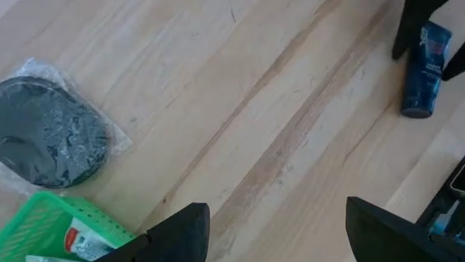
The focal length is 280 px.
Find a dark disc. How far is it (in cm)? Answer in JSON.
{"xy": [42, 127], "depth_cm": 22.4}
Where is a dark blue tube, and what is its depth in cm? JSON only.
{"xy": [426, 57], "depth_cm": 27.6}
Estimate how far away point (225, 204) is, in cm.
26.5
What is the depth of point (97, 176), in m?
0.241
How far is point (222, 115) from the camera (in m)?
0.258
